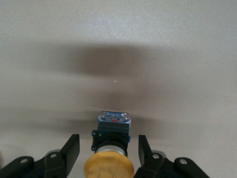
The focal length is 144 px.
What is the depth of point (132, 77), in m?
0.16
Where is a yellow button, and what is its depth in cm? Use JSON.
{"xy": [108, 168], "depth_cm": 10.2}
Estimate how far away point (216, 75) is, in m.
0.16
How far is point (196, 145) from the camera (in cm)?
19.0
